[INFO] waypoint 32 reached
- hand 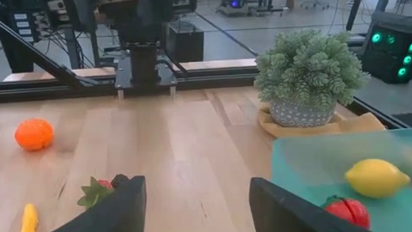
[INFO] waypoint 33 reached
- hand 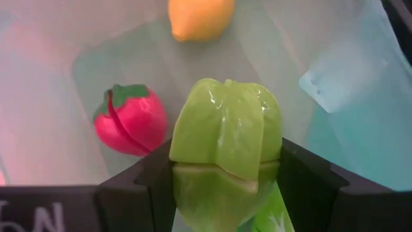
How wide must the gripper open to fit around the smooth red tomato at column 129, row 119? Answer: 0.043 metres.
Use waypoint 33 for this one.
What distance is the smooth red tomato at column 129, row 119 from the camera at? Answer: 0.120 metres.
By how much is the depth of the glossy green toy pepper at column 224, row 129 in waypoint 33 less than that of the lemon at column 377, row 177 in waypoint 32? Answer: 0.215 metres.
